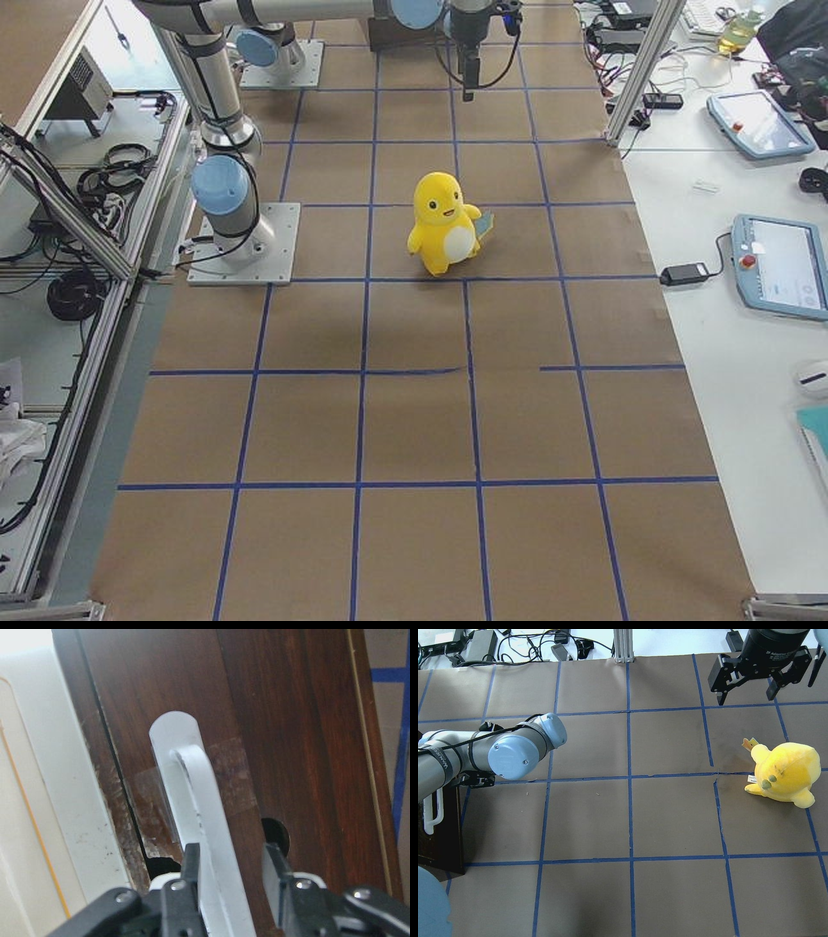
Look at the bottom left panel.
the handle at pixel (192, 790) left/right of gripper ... left
